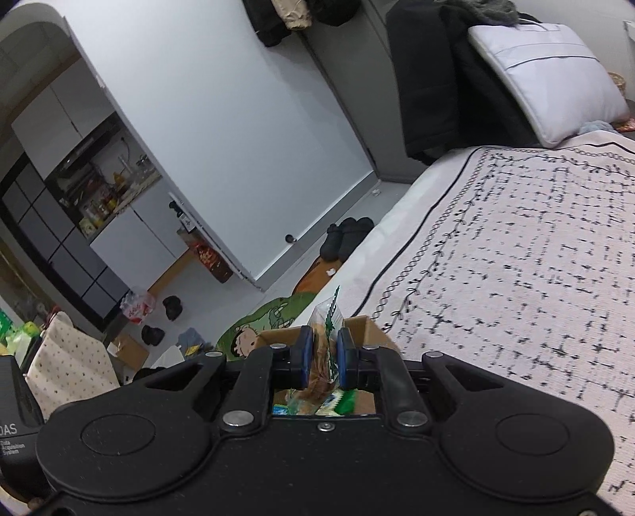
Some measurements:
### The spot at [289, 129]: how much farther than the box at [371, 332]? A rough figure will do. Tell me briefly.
Approximately 101 cm.

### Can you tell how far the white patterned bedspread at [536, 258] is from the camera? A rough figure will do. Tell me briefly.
It's roughly 29 cm from the lens.

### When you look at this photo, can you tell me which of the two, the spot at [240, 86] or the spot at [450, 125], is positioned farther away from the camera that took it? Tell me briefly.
The spot at [240, 86] is more distant.

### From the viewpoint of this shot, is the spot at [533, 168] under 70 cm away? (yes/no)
Yes.

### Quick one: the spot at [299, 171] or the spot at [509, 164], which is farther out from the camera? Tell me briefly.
I think the spot at [299, 171].

